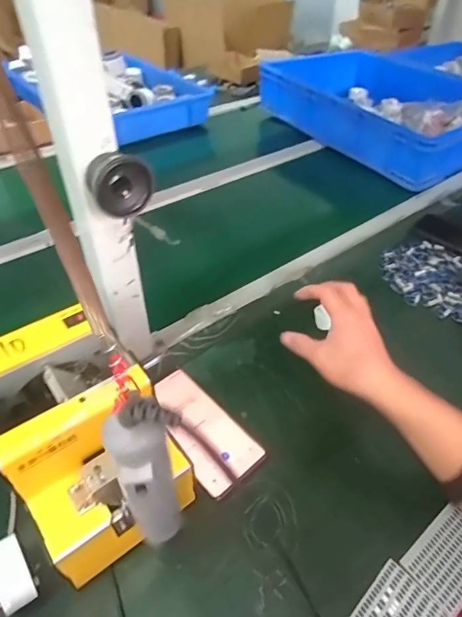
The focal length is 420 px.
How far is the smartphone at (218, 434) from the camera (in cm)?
48.8
